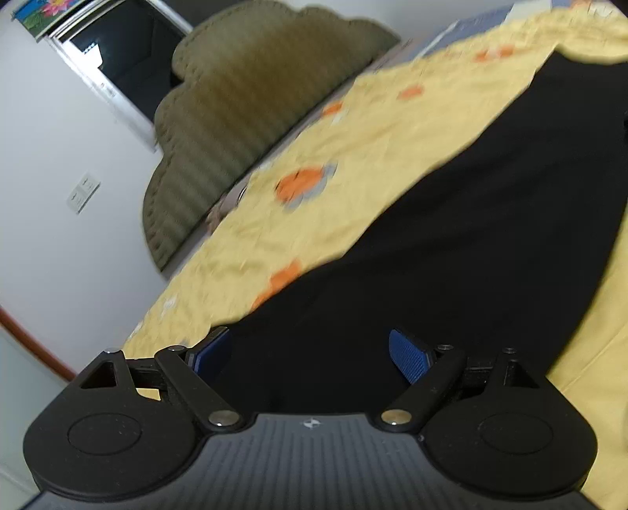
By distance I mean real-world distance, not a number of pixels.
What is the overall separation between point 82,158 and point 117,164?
19.4 centimetres

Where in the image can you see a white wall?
(59, 235)

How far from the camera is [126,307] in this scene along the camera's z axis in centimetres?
115.5

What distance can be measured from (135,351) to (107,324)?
85.7 centimetres

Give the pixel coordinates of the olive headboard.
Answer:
[236,118]

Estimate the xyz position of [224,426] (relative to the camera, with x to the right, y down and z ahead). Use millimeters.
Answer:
(-20, 37, 58)

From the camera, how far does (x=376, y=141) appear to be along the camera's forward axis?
37.4 centimetres

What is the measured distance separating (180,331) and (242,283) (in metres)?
0.141

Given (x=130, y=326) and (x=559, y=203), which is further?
(x=130, y=326)

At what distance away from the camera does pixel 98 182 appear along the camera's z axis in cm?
102.7

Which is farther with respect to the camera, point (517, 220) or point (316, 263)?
point (316, 263)

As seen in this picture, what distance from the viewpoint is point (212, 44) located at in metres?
1.085

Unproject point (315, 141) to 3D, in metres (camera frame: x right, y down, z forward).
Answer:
(0.005, -0.267, 0.600)

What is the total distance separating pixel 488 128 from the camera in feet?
0.721

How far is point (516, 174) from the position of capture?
6.47 inches

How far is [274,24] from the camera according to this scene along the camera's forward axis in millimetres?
1195

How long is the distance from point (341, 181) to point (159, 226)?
3.473ft

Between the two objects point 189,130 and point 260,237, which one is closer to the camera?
point 260,237

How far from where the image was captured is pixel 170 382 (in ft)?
0.245
